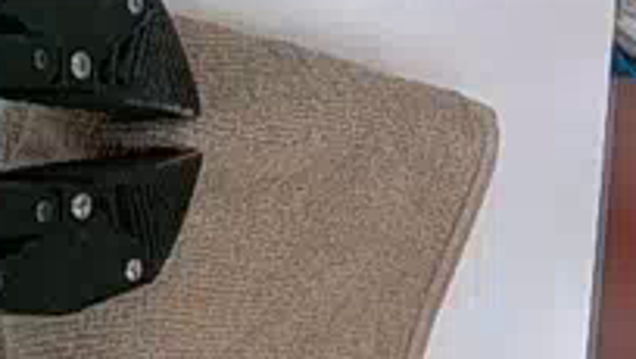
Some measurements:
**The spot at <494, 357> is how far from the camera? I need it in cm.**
36 cm

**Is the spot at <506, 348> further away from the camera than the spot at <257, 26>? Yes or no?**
yes

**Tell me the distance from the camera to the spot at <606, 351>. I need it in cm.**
207 cm

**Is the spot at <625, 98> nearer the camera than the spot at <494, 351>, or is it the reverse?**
the spot at <494, 351>

